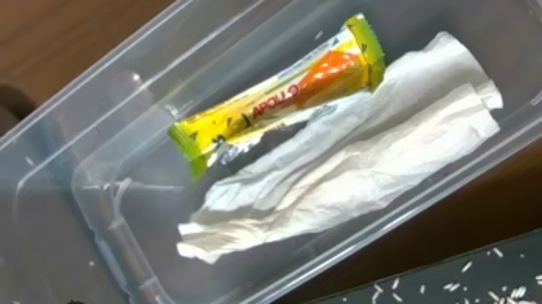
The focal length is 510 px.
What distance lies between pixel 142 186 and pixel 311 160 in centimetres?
12.3

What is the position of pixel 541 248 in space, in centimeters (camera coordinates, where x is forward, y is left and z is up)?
(26.3, -15.1, -5.4)

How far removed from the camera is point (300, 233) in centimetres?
28.9

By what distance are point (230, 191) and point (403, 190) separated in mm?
105

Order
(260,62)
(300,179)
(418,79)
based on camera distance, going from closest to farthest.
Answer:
(418,79) → (300,179) → (260,62)

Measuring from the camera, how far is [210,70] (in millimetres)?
332

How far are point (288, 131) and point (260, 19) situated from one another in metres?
0.07

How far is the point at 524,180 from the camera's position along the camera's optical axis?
10.72 inches

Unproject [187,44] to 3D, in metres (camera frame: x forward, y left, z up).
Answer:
(0.312, 0.048, 0.064)

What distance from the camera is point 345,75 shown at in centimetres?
28.7

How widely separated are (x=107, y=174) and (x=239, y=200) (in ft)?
0.33

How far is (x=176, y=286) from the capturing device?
340 millimetres

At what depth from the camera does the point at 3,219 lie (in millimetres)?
285

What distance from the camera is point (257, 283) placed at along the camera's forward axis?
1.053 feet

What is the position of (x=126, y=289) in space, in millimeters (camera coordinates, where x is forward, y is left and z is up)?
(351, 95, -93)

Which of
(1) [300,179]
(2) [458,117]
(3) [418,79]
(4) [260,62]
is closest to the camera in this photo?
(2) [458,117]

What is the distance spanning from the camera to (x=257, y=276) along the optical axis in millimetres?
321

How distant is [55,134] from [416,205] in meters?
0.20

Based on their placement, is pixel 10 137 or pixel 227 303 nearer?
pixel 10 137

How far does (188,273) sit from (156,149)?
84 millimetres

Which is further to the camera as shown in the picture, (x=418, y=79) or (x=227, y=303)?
(x=227, y=303)

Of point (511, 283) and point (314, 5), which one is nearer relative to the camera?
point (511, 283)

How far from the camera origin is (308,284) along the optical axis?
0.32m
